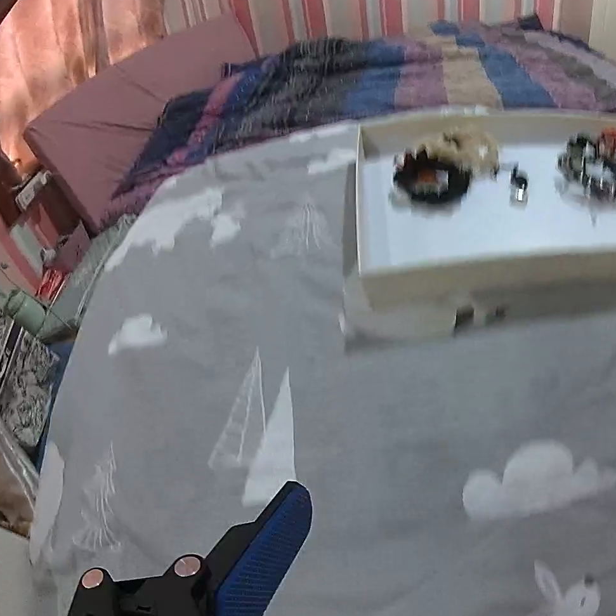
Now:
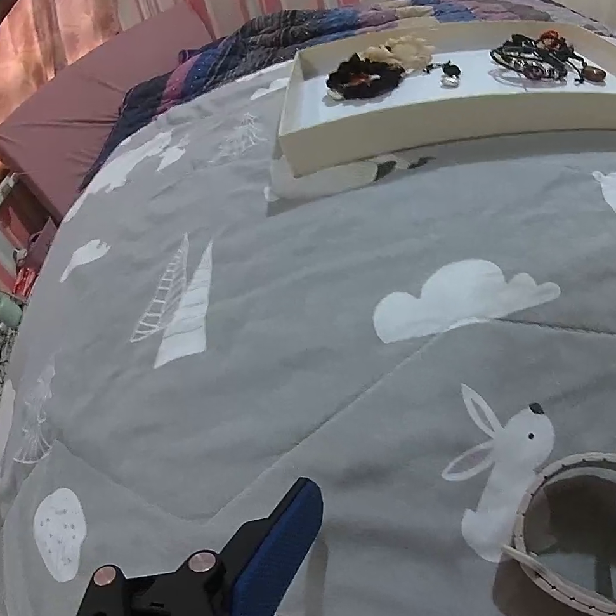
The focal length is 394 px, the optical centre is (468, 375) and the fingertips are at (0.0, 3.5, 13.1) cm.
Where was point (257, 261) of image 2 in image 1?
[342, 412]
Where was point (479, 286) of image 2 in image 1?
[552, 471]
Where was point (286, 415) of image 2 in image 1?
[386, 574]
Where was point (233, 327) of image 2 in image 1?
[325, 481]
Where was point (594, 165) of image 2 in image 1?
out of view
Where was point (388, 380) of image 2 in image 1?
[475, 553]
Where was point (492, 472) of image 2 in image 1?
out of view
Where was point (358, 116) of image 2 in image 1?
[442, 266]
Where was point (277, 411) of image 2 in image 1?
[377, 569]
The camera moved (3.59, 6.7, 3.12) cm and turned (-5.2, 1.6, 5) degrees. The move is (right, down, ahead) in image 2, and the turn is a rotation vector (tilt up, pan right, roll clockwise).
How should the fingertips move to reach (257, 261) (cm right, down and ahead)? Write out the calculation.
Match in image 1: (342, 412)
Lens distortion: too large to triangulate
Estimated depth ~ 18.0 cm
Right of the camera ~ -11.1 cm
Down from the camera ~ -6.0 cm
From the fingertips = (right, down, depth) - fingertips = (-11.1, -6.0, 18.0) - (0.0, 3.5, 13.1) = (-11.1, -9.5, 4.9) cm
If I closed now, would that point be between the fingertips? no
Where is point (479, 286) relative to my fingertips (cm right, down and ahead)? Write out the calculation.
Match in image 1: (552, 471)
Lens distortion: small
Corrected for the turn = (552, 471) rotated by (5.2, -1.6, -5) degrees = (546, 426)
Shift in y = 426 - 286 = 140 px
Pixels from centre = 426 - 375 = 51 px
Depth = (focal length * move down - pixels from centre * move ahead) / shift = (394 * 6.7 - 51 * 3.12) / 140 = (2639.8 - 159.12) / 140 = 2480.68 / 140 = 17.7 cm
Right of the camera = (x - centre x) * depth / focal length = (479 - 468) * 17.7 / 394 = 0.5 cm
Down from the camera = (y - centre y) * depth / focal length = (286 - 375) * 17.7 / 394 = -4.0 cm
From the fingertips = (right, down, depth) - fingertips = (0.5, -4.0, 17.7) - (0.0, 3.5, 13.1) = (0.5, -7.5, 4.6) cm
If I closed now, would that point be between the fingertips? no
